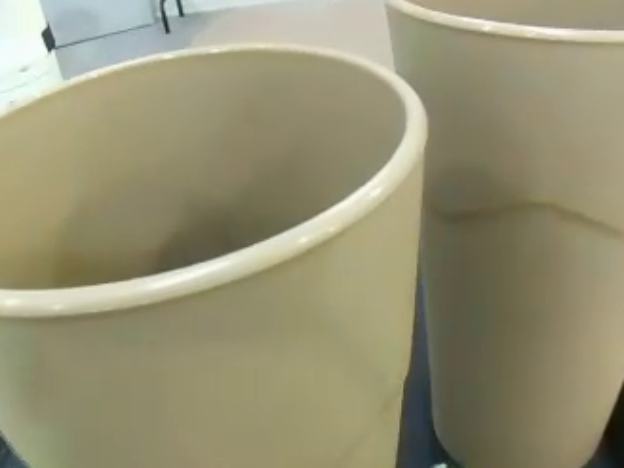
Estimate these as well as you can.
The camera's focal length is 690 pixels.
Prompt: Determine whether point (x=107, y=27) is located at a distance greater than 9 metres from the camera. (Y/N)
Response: N.

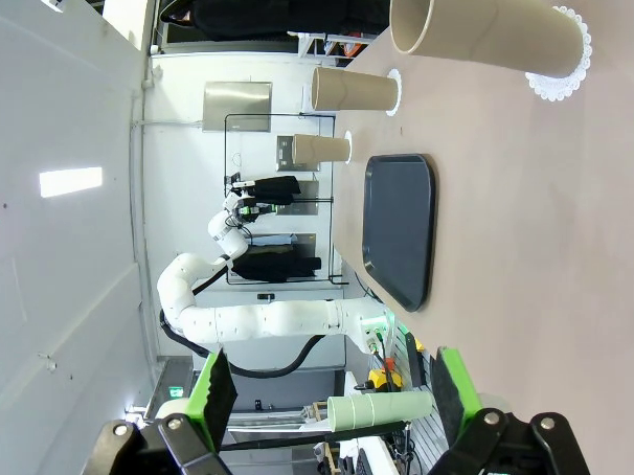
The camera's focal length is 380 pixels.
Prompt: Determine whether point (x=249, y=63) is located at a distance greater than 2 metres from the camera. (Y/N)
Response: Y.

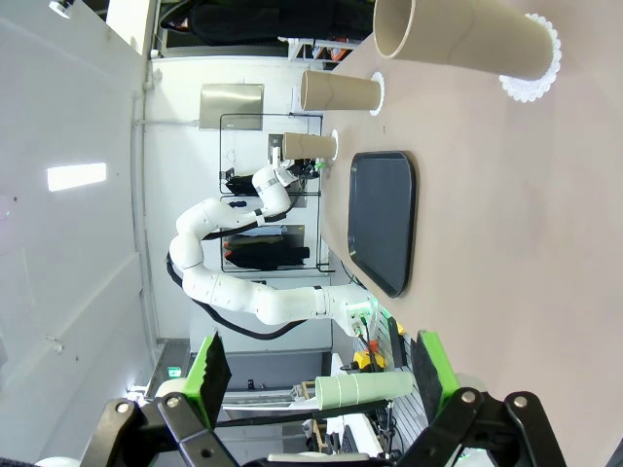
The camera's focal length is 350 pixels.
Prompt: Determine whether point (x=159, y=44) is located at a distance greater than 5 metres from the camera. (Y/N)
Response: N.

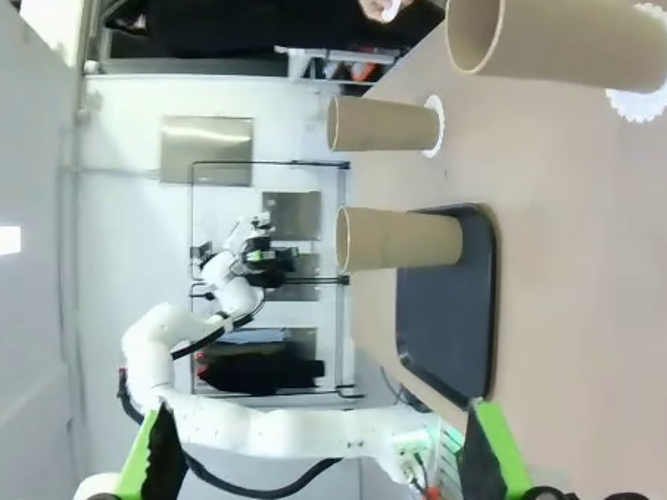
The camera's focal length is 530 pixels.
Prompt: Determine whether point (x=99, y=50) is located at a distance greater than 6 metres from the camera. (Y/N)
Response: N.

